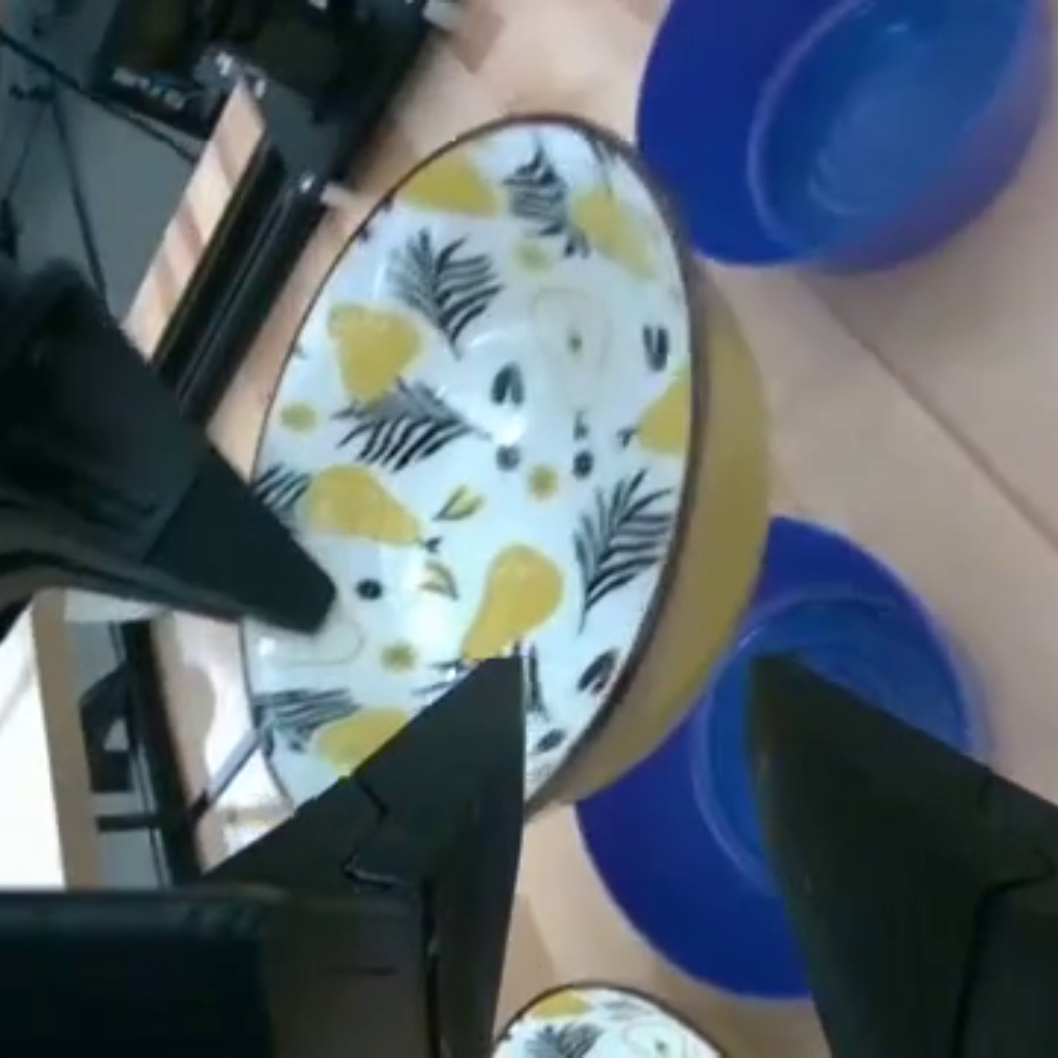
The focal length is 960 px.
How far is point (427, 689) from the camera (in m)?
0.184
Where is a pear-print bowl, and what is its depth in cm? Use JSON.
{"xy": [506, 474], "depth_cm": 17.7}
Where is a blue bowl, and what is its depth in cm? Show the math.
Location: (839, 113)
Edge pixels: (639, 135), (1033, 135)
Span in pixels = 1033 − 639 = 394 px
Actual span ≈ 11.2 cm
Depth = focal length × actual span ÷ span in pixels = 960 × 11.2 ÷ 394 = 27.3 cm
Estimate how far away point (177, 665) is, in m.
0.600
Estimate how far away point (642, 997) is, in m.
0.244
